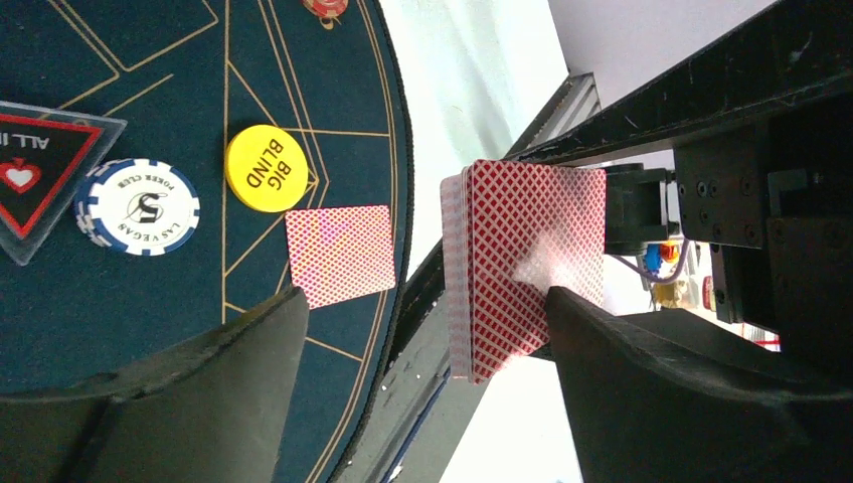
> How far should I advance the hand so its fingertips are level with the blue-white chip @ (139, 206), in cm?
4.2 centimeters
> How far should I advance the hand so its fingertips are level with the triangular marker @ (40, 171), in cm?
4.9 centimeters
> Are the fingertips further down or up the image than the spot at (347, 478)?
up
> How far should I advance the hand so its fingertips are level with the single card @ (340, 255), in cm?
9.9 centimeters
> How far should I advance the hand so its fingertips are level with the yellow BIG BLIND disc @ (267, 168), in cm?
11.0 centimeters
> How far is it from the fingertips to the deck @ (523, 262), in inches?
1.4 inches
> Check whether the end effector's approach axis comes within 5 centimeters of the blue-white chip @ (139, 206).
nope
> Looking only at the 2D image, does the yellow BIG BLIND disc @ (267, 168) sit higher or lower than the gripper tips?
higher
